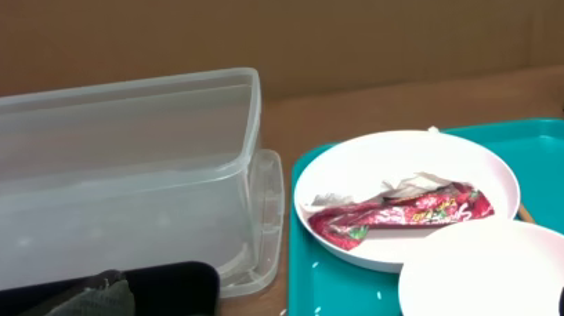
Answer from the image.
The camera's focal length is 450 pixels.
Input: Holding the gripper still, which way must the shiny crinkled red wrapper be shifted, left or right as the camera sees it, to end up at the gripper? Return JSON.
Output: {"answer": "left"}
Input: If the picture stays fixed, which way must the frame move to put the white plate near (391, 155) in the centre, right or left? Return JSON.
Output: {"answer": "right"}
